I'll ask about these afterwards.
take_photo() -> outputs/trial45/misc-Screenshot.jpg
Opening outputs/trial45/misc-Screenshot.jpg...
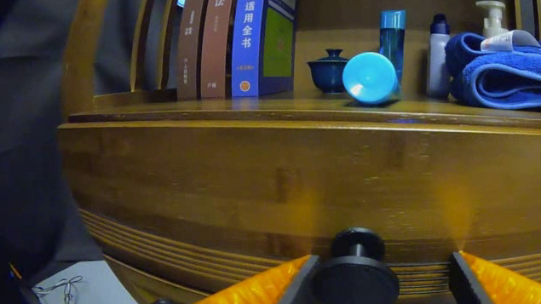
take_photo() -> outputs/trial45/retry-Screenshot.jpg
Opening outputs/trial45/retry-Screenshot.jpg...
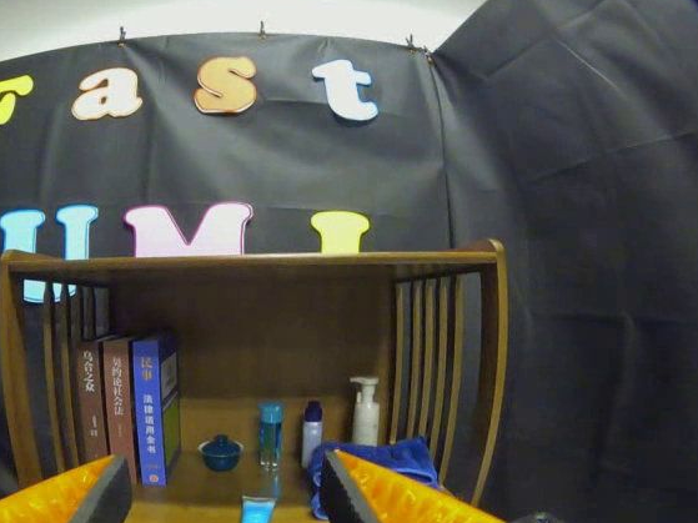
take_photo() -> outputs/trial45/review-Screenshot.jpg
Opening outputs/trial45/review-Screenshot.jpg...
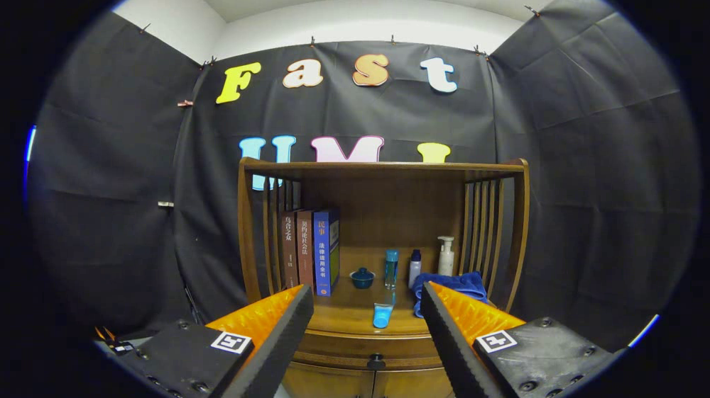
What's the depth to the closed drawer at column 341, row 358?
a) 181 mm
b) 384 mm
b)
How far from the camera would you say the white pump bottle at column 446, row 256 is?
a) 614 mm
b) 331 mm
a)
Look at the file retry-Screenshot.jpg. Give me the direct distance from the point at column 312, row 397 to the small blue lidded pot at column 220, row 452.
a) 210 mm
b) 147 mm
a)
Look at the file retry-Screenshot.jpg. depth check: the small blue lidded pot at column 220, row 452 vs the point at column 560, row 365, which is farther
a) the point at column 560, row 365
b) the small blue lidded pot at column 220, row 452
a)
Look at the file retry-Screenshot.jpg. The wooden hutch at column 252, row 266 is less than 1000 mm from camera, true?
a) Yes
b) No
a)
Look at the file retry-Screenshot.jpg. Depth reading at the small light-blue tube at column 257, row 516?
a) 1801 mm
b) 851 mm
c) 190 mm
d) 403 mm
d)
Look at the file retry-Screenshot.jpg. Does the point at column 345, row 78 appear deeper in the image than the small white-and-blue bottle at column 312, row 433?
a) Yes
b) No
a)
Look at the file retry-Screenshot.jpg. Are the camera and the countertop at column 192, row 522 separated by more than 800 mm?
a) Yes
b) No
b)
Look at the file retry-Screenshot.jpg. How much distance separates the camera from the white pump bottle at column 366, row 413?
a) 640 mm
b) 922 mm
a)
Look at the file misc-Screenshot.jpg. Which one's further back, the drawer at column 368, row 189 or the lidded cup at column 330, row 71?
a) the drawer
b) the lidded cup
b)
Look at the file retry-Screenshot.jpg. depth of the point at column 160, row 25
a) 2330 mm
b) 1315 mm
b)
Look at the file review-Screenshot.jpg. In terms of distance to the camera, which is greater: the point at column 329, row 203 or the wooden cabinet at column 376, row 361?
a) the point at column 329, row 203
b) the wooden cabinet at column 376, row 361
a)
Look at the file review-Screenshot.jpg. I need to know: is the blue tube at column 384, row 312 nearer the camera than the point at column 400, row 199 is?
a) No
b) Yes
b)
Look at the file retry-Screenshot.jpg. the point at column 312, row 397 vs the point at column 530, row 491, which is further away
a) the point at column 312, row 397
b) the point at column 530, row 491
b)
